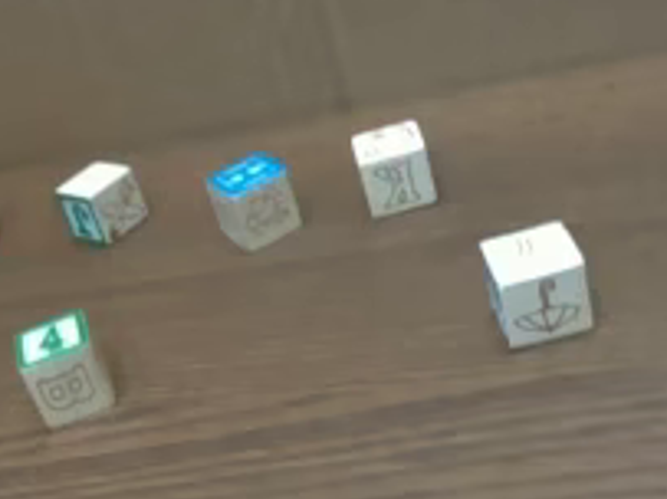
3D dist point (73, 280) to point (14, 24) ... 0.196 metres
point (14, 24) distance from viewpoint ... 0.623 metres
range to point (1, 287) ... 0.524 metres
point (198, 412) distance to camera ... 0.393 metres
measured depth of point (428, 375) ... 0.379 metres
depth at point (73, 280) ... 0.511 metres
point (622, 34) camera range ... 0.557 metres
